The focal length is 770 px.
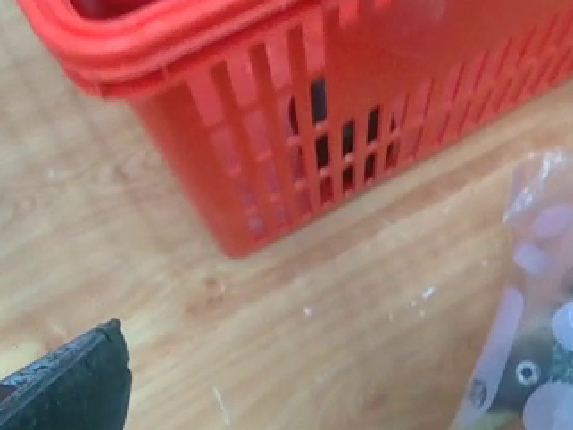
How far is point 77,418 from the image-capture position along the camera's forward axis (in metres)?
0.123

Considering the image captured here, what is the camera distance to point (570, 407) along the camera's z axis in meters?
0.286

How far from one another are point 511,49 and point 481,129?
3.82 inches

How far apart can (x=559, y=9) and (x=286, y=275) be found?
20.7 centimetres

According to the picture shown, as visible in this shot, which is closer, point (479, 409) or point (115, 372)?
point (115, 372)

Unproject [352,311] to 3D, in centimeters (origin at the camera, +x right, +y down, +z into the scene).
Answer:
(3.8, 5.5, 43.6)

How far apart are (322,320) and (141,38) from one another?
0.798ft

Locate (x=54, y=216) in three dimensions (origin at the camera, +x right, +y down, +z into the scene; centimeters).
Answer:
(-13.8, 0.2, 47.8)

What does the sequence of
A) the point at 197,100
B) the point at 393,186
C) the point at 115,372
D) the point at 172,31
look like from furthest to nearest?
the point at 393,186, the point at 197,100, the point at 172,31, the point at 115,372

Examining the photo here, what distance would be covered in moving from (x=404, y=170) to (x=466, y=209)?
0.045m

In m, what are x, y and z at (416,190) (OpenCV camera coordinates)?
(0.081, -0.015, 0.469)

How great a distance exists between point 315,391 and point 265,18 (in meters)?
0.234

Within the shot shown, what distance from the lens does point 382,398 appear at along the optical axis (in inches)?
16.24

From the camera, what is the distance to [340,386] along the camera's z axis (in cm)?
41.8

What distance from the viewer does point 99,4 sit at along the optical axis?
50.6cm

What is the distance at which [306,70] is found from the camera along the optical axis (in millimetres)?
301

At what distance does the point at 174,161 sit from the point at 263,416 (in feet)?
0.540

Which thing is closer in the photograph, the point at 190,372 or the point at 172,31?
the point at 172,31

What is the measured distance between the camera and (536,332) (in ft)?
1.024

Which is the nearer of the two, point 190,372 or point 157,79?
point 157,79

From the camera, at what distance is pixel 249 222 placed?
40.4 centimetres

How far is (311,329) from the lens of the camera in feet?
1.422

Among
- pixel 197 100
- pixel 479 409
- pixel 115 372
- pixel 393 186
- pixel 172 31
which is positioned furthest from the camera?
pixel 393 186
